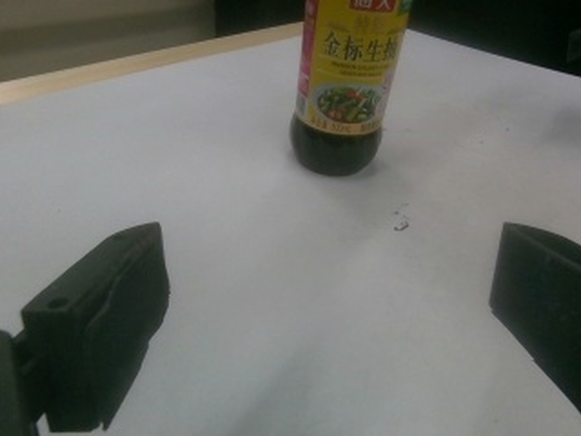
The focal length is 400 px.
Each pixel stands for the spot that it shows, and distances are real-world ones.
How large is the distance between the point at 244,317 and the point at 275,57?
0.363 metres

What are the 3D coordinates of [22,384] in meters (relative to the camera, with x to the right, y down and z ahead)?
(-0.036, 0.022, 0.053)

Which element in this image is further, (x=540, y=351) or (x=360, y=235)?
(x=360, y=235)

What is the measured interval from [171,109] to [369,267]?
225 millimetres

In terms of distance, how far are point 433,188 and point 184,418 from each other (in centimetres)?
21.9

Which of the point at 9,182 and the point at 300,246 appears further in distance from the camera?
the point at 9,182

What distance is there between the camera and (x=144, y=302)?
0.266 feet

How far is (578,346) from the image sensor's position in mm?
70

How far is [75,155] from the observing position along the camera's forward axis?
0.275m

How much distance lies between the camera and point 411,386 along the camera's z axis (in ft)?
0.544

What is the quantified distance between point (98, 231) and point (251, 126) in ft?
0.513

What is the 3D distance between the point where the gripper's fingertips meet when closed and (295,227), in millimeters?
123

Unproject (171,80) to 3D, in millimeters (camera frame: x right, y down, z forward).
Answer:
(-116, -134, 384)

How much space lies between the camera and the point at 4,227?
0.216 metres

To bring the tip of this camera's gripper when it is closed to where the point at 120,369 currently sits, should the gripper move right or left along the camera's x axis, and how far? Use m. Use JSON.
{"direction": "left", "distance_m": 0.041}

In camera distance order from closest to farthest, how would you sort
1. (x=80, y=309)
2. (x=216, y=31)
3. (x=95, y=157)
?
1. (x=80, y=309)
2. (x=95, y=157)
3. (x=216, y=31)

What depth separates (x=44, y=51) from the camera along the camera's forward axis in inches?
51.15

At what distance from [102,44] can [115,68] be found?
1.208 m

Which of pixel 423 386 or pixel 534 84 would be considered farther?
pixel 534 84

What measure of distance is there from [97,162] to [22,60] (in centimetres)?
131.8

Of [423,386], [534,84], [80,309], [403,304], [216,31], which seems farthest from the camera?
[216,31]

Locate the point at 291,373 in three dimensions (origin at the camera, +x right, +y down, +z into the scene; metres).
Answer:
(0.000, 0.065, 0.166)

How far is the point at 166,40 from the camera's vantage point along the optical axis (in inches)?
64.61

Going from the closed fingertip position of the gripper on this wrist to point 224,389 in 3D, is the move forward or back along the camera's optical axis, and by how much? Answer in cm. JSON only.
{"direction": "forward", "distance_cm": 4.4}

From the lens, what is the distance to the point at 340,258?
0.721ft

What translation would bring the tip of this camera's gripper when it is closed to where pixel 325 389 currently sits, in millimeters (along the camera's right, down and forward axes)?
(5, 63, 48)

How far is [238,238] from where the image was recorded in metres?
0.225
